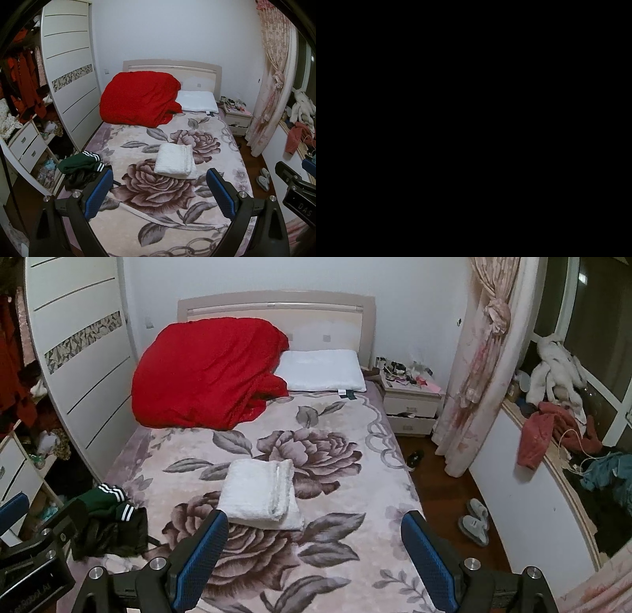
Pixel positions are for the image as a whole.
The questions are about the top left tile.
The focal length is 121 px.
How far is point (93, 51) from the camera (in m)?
1.16
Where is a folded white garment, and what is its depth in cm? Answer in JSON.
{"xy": [175, 161], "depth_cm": 64.4}
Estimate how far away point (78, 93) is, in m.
1.14
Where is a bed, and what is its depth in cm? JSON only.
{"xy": [204, 215], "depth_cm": 45.3}
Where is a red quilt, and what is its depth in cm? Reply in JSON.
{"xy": [138, 98], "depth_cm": 102.6}
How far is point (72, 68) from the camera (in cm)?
92.9
